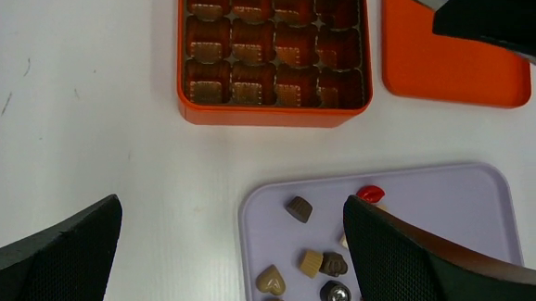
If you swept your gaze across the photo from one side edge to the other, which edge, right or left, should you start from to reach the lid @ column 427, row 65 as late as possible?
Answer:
Left.
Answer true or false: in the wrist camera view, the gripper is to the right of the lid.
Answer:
False.
